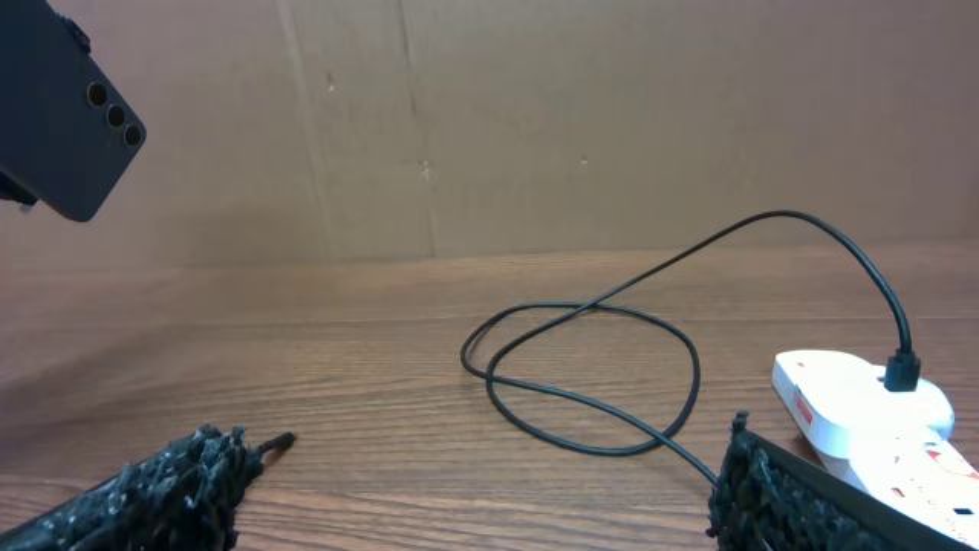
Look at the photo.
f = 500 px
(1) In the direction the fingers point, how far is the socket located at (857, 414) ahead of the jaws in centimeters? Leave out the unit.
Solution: 14.6
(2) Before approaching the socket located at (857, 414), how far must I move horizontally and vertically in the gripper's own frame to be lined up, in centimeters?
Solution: right by 20.6 / down by 11.3
